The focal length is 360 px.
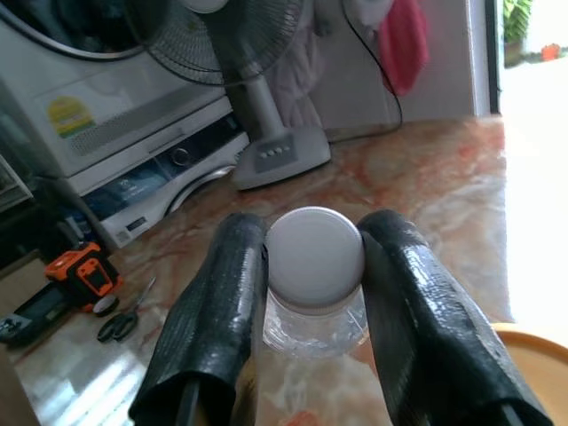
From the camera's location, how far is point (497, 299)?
35.8cm

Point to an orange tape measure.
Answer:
(86, 272)

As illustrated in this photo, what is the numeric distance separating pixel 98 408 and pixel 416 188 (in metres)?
0.53

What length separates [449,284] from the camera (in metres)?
0.07

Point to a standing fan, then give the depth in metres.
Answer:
[279, 156], 0.790 metres

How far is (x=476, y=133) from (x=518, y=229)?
309mm

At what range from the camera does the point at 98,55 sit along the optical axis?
86.1 cm

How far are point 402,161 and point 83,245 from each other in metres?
0.59

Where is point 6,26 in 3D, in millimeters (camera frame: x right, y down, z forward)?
(-586, -385, 746)

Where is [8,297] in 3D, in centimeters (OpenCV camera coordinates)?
(-67.1, 20.8, 85.5)

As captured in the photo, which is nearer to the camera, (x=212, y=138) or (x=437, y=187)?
(x=437, y=187)

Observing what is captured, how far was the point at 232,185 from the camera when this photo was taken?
85.9 cm

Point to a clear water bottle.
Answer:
(313, 265)

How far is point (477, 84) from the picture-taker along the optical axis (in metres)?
0.81

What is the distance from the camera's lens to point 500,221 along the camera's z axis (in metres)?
0.45

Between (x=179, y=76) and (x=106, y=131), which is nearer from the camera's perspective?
(x=179, y=76)

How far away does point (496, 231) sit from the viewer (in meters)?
0.44

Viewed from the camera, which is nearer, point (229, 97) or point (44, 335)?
point (44, 335)

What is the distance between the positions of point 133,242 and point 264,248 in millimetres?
759

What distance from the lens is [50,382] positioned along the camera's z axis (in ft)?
1.55
